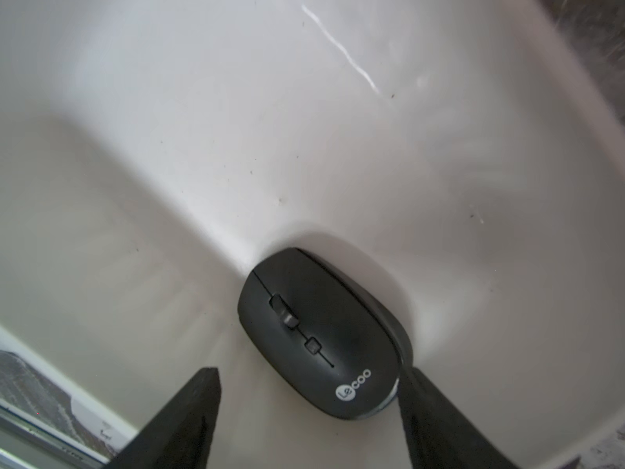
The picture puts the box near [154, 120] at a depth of 13 centimeters.
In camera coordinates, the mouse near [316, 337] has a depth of 13 centimeters.
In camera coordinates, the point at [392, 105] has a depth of 12 centimeters.
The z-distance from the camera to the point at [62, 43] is 12 centimeters.
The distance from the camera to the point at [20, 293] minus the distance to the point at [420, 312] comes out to -6 centimeters.
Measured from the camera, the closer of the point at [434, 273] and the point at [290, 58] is the point at [290, 58].
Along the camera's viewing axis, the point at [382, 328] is 13 centimeters out.
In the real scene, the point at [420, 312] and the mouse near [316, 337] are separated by 6 centimeters, point to point.
